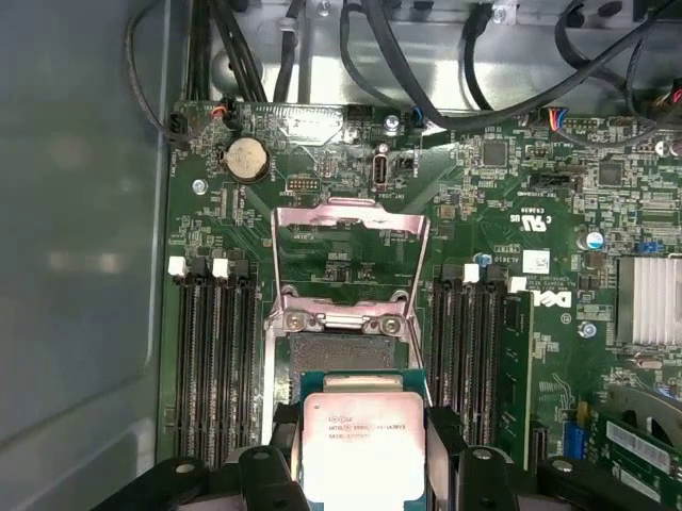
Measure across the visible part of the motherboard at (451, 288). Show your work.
Real span ≈ 24.7 cm
Endpoints: (164, 283), (673, 293)
Span in pixels = √((673 − 164)² + (293 − 283)²) = 509 px
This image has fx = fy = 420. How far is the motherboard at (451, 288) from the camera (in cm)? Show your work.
Depth = focal length × real span / span in pixels = 420 × 24.7 / 509 = 20.4 cm
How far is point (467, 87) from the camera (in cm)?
22.6
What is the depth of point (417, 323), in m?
0.209
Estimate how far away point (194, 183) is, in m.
0.212
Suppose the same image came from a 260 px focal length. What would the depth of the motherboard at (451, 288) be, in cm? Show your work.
Depth = focal length × real span / span in pixels = 260 × 24.7 / 509 = 12.6 cm
